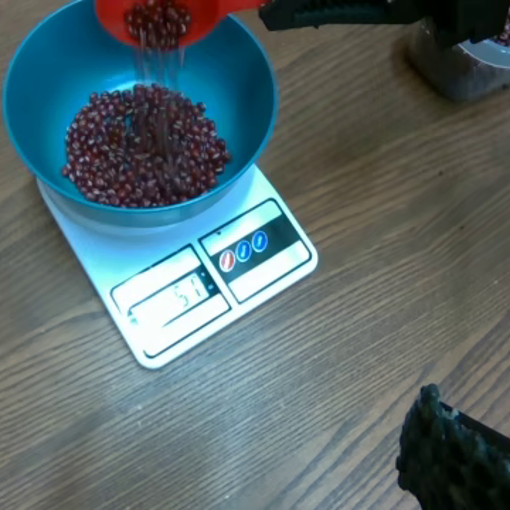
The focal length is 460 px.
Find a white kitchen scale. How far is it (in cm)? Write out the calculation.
Pixel: (183, 275)
Edge pixels: (91, 278), (265, 178)
Size in the image = √((265 - 91)² + (278 - 178)²) = 201 px
Real size ≈ 15.0 cm
Distance from the camera = focal length · real size / size in the image = 460 · 15.0 / 201 = 34.3 cm
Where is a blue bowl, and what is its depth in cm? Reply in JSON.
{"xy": [72, 63], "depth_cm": 32.7}
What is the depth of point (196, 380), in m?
0.322
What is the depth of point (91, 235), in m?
0.332
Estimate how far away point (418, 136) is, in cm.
40.1
